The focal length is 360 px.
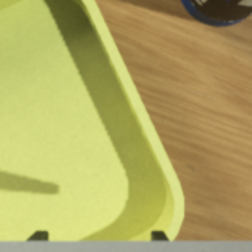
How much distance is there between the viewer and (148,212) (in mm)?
229

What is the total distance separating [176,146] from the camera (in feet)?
0.757

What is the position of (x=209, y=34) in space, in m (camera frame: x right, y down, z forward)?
(0.053, -0.059, 0.228)

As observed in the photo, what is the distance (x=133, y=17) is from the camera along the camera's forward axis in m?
0.225

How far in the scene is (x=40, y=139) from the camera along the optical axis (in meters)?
0.223

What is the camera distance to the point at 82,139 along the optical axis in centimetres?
22.4

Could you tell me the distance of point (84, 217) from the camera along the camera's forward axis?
227 millimetres

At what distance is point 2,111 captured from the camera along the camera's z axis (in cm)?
22.0

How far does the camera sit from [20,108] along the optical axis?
0.725ft

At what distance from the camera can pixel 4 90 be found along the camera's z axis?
0.721 feet
